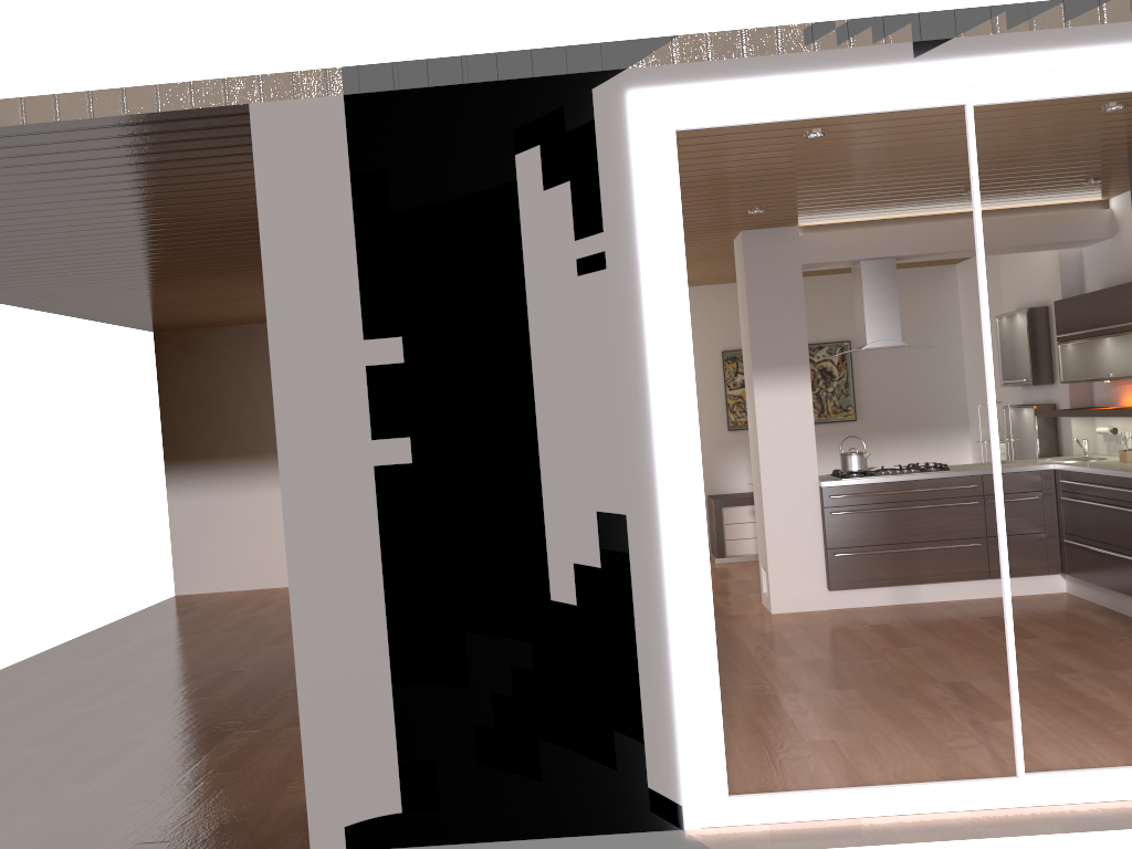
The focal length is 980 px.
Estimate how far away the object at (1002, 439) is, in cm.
712.9
